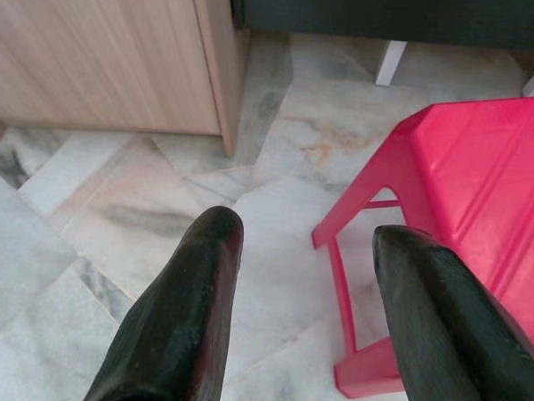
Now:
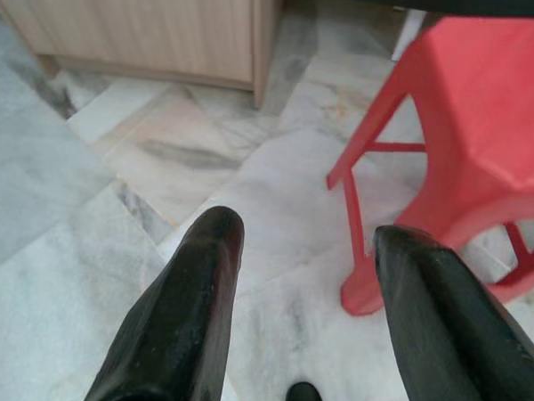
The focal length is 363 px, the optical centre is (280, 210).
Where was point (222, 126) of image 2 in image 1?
[191, 181]
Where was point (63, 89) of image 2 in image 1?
[12, 152]
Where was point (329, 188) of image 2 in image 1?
[315, 247]
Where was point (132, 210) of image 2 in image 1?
[98, 294]
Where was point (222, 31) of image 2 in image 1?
[177, 89]
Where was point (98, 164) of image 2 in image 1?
[56, 240]
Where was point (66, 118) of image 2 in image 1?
[17, 186]
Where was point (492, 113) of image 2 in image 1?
[500, 246]
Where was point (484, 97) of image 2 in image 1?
[489, 222]
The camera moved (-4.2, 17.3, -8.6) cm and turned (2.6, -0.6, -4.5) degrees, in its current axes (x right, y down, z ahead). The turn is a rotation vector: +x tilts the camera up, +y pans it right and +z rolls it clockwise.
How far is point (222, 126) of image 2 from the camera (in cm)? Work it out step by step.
Match in image 1: (191, 181)
Lens distortion: small
Corrected for the turn = (191, 181) rotated by (-2.6, 0.6, 4.5) degrees = (197, 191)
Shift in y = 191 - 126 = 65 px
Pixels from centre = 191 - 210 = -19 px
Depth = (focal length · move down - pixels from centre · move ahead) / shift = (363 · 17.3 - (-19) · (-8.6)) / 65 = (6279.9 - 163.4) / 65 = 6116.5 / 65 = 94.1 cm
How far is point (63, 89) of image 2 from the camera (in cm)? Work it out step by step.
Match in image 1: (12, 152)
Lens distortion: small
Corrected for the turn = (12, 152) rotated by (-2.6, 0.6, 4.5) degrees = (24, 149)
Shift in y = 149 - 89 = 60 px
Pixels from centre = 149 - 210 = -61 px
Depth = (focal length · move down - pixels from centre · move ahead) / shift = (363 · 17.3 - (-61) · (-8.6)) / 60 = (6279.9 - 524.6) / 60 = 5755.3 / 60 = 95.9 cm
